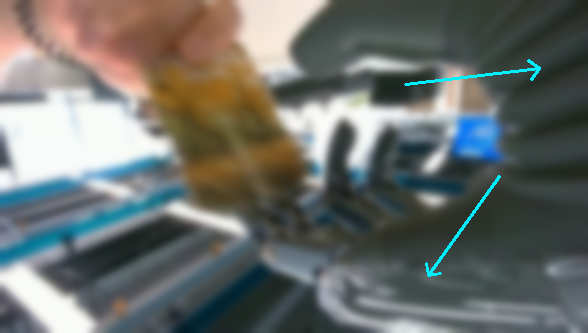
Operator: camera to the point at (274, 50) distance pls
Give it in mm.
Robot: That's 426 mm.
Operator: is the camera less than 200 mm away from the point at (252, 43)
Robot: No.
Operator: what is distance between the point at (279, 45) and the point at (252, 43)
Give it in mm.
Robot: They're about 48 mm apart.
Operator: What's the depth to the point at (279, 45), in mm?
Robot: Roughly 420 mm.
